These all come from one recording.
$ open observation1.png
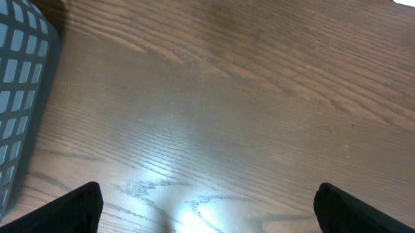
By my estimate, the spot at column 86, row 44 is 13.5 inches from the camera.
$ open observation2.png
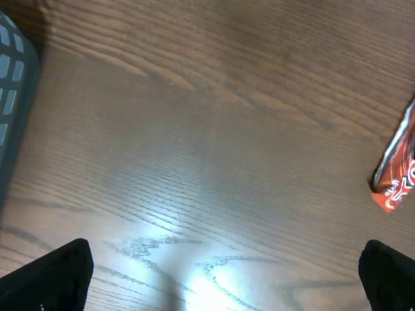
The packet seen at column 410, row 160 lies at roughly 12.9 inches from the camera.
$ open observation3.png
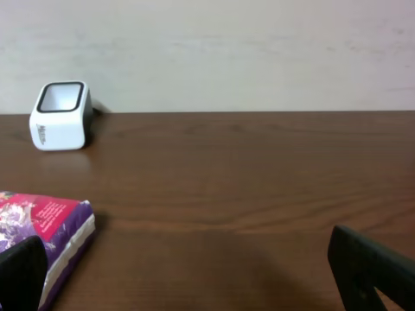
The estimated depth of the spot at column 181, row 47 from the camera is 21.3 inches.
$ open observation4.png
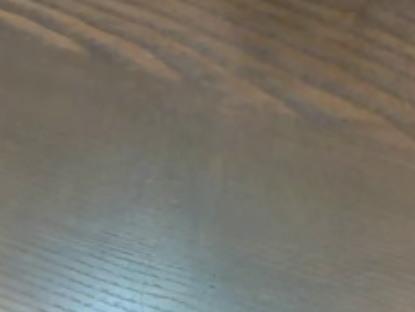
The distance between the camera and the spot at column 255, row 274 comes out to 13.9 inches.
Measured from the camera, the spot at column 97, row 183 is 14.0 inches away.
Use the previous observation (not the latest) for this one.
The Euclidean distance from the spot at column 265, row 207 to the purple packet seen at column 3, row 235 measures 11.0 inches.
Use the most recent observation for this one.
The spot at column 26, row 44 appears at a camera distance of 14.2 inches.
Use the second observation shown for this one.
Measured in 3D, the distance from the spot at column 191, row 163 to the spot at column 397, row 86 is 11.0 inches.
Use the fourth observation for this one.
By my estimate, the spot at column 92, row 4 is 14.1 inches from the camera.
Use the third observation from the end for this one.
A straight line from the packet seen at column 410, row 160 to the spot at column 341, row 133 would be 3.4 inches long.
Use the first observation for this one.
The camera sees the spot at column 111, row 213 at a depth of 14.4 inches.
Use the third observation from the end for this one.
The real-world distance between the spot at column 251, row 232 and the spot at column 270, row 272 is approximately 2.4 inches.
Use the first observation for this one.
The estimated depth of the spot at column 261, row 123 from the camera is 14.1 inches.
